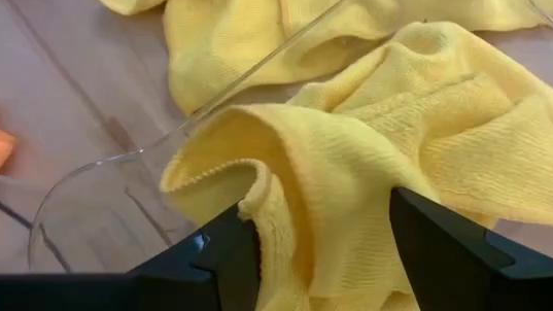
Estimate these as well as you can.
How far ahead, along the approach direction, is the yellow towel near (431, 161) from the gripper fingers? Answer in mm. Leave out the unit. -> 31
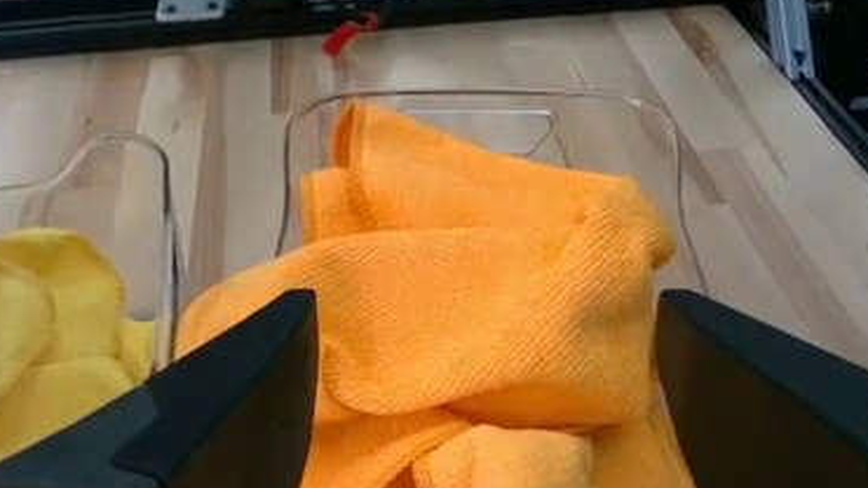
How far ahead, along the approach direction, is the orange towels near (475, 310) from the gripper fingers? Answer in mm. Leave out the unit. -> 120
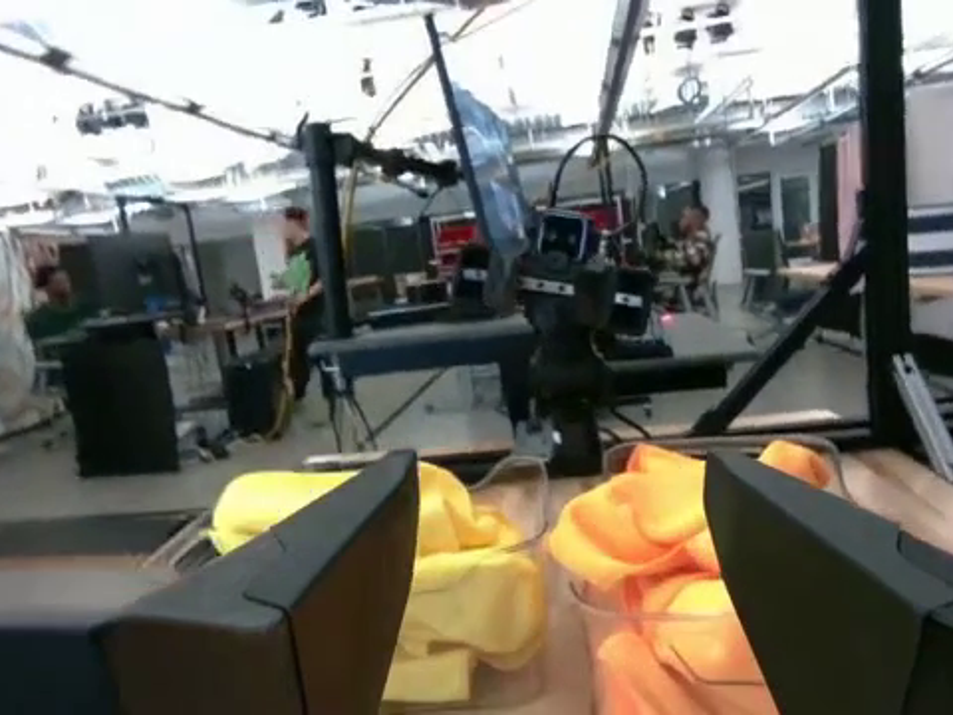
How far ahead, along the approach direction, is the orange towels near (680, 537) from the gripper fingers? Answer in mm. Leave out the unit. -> 214
